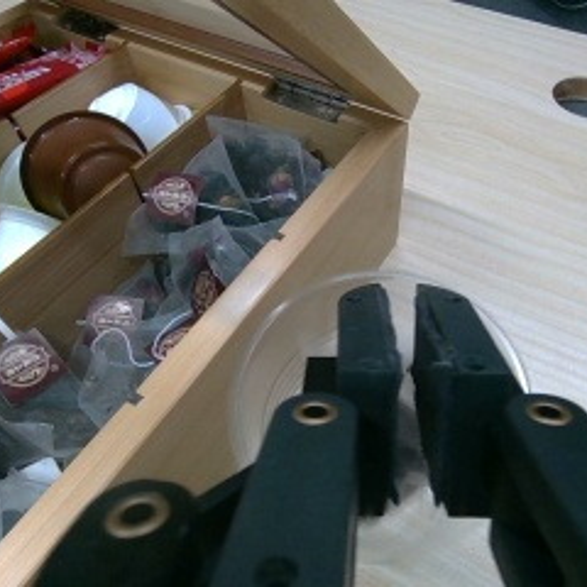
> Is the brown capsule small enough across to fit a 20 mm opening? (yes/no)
no
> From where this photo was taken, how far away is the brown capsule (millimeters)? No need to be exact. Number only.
202
